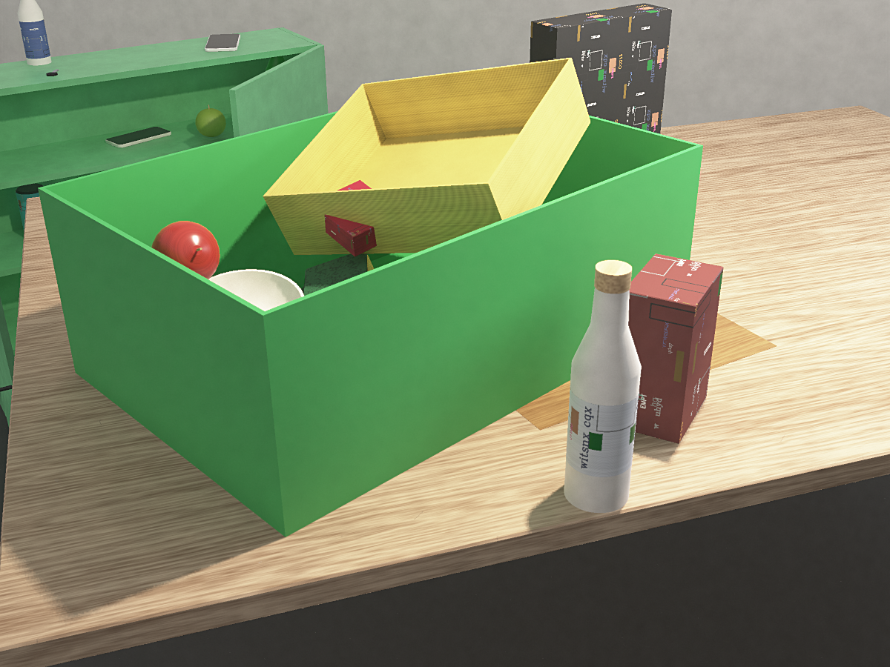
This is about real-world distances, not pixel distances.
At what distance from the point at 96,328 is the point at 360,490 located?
34.2cm

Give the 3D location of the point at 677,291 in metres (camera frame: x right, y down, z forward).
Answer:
(0.222, -0.040, 0.989)

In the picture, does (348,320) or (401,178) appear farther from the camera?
(401,178)

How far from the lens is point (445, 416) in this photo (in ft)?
3.32

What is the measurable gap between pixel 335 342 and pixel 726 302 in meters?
0.63

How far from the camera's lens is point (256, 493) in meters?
0.93

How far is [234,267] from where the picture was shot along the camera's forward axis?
1.27 meters

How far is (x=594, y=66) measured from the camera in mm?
1348

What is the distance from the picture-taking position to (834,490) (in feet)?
7.44

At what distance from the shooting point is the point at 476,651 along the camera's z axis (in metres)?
1.86

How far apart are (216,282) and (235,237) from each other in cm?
16.4

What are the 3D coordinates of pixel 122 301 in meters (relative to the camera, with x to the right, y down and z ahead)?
(-0.311, -0.031, 1.002)

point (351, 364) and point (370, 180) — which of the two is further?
point (370, 180)

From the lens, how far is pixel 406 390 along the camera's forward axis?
959 millimetres

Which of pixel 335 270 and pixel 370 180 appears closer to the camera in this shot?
pixel 335 270

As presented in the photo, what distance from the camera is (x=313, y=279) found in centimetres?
113.1

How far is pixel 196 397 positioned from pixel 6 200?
178.5cm
